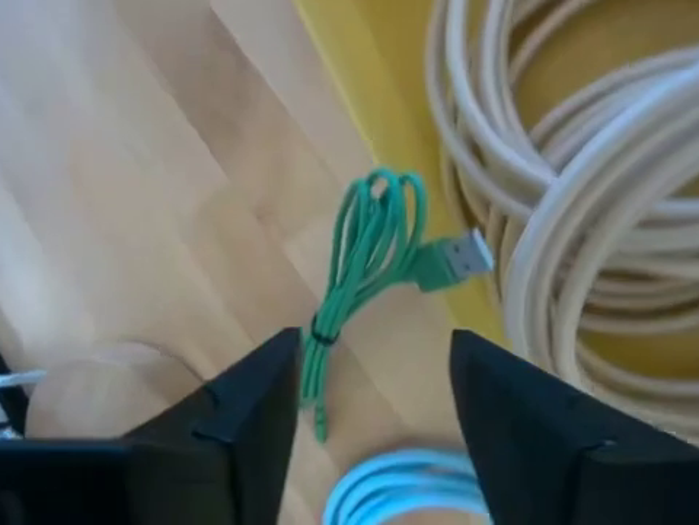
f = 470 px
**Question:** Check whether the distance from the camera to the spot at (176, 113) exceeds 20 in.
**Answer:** No

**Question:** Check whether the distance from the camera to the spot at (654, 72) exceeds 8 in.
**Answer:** No

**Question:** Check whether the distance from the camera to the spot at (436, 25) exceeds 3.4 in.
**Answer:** Yes

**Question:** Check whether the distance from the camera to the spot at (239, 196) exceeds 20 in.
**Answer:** No

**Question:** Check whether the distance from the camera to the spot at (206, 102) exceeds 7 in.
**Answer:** Yes

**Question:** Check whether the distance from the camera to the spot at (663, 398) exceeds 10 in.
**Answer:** No

